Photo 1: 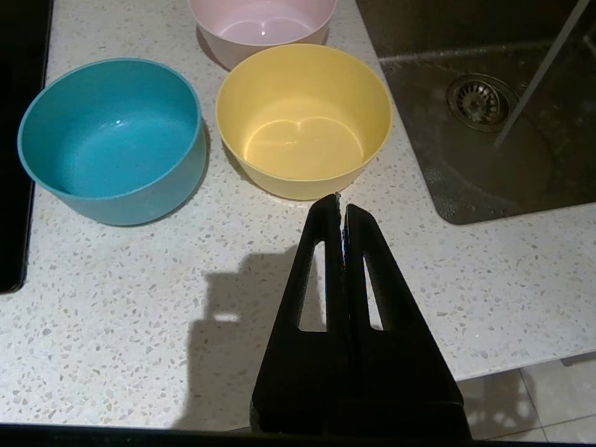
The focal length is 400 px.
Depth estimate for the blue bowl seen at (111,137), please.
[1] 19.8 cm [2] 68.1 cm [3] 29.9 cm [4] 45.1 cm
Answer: 3
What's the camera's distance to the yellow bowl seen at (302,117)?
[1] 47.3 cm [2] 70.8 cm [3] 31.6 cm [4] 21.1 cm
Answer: 3
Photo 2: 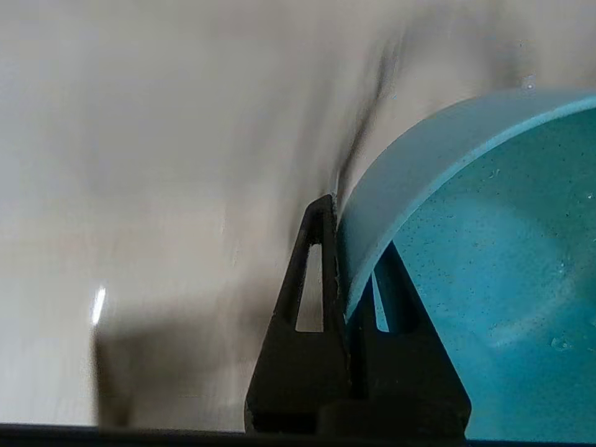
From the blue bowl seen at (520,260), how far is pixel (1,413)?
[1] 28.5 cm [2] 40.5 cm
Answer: 2
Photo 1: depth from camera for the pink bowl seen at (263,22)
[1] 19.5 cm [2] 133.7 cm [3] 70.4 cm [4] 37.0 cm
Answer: 4
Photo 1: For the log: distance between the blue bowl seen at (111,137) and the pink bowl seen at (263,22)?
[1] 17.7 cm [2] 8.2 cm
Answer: 1
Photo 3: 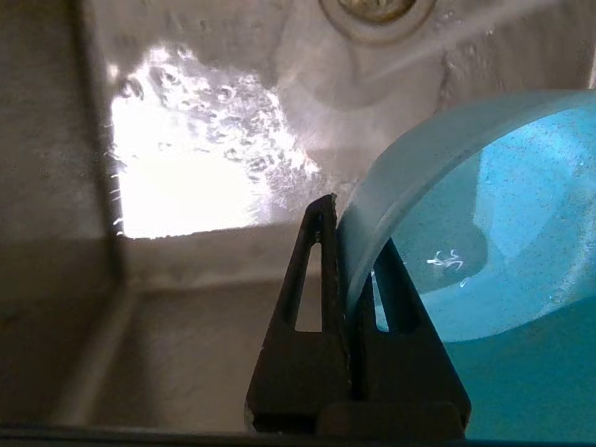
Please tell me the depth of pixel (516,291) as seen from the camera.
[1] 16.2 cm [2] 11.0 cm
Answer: 1
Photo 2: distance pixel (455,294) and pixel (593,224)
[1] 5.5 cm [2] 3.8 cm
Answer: 1
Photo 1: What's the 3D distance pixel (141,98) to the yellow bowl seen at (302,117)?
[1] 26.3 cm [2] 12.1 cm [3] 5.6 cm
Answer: 2
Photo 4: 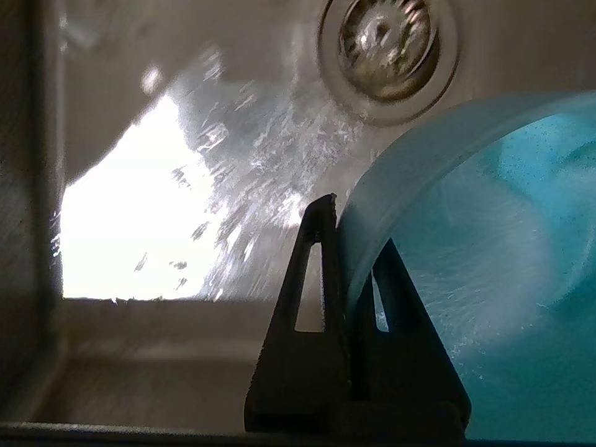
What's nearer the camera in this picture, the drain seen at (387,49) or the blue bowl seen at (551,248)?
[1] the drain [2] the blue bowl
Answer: 2
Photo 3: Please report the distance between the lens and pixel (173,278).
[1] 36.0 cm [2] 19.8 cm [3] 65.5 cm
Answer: 1
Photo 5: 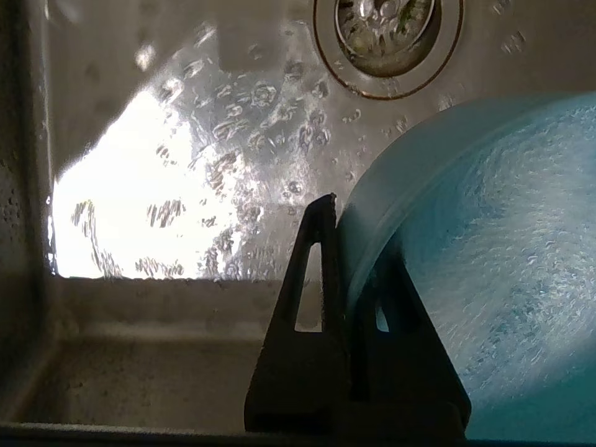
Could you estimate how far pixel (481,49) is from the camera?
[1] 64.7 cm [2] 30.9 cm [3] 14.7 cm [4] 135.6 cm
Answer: 2
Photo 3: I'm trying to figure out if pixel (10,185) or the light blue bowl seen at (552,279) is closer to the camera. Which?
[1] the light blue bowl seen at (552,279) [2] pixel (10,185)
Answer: 1
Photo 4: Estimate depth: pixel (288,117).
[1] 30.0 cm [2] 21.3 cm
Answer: 1
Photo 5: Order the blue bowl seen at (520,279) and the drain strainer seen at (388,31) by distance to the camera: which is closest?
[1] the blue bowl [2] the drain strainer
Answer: 1
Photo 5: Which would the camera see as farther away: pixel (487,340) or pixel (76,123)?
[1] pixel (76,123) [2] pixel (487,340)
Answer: 1
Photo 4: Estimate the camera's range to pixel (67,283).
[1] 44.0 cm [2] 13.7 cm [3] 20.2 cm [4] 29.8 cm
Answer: 4
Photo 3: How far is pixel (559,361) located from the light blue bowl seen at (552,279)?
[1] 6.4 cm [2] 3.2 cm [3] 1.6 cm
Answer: 2
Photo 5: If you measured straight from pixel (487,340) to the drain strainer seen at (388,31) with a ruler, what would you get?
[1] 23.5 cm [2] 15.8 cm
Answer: 1
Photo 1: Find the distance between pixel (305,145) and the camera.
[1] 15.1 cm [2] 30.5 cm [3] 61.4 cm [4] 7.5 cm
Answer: 2
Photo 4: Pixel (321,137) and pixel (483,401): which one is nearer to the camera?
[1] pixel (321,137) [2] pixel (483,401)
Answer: 2
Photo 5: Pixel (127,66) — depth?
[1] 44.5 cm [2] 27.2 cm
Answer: 2
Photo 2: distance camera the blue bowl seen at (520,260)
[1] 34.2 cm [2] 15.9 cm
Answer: 2
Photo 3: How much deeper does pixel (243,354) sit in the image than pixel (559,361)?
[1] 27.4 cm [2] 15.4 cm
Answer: 2
